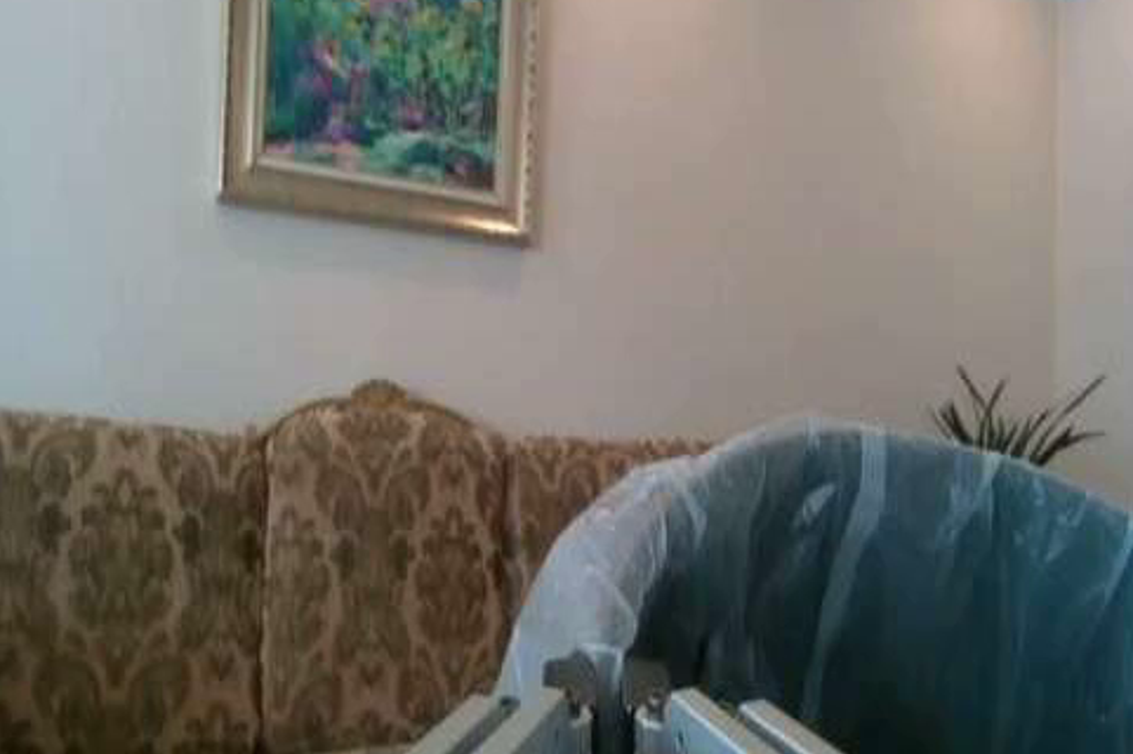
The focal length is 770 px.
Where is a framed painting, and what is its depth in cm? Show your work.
Location: (382, 10)
Endpoints: (227, 40), (535, 53)
Apparent size = sqrt((535 - 227)^2 + (53 - 40)^2) = 308 px
Physical size ≈ 78.6 cm
Depth = focal length * physical size / apparent size = 770 * 78.6 / 308 = 196.5 cm
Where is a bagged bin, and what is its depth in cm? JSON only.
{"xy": [1094, 712], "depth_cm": 27.2}
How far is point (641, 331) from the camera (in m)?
2.258
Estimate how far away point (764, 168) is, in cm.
244.0
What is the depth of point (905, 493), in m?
0.293
